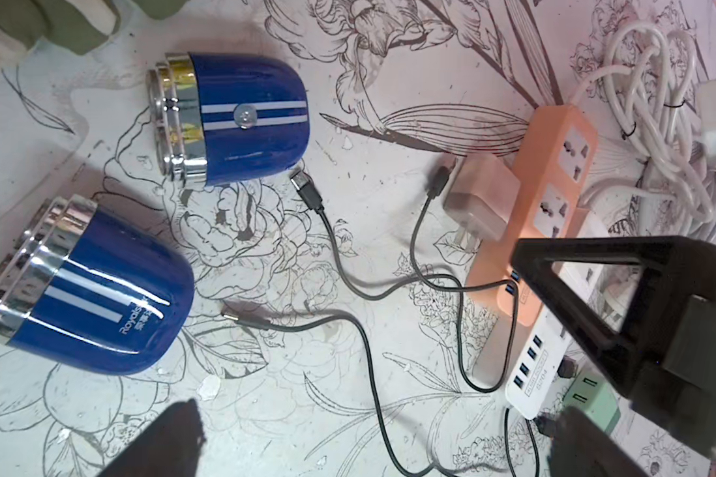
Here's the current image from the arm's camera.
Measured against the claw, the pale pink charger adapter at (x=483, y=193) lies right.
Measured against the claw, the small plug at (x=300, y=180) lies left.
Measured along the approach axis, the fingertips are short of the pale pink charger adapter at (x=483, y=193) by 0.197 m.
Depth-wise, along the approach, the small plug at (x=300, y=180) lies in front of the fingers by 0.161 m.
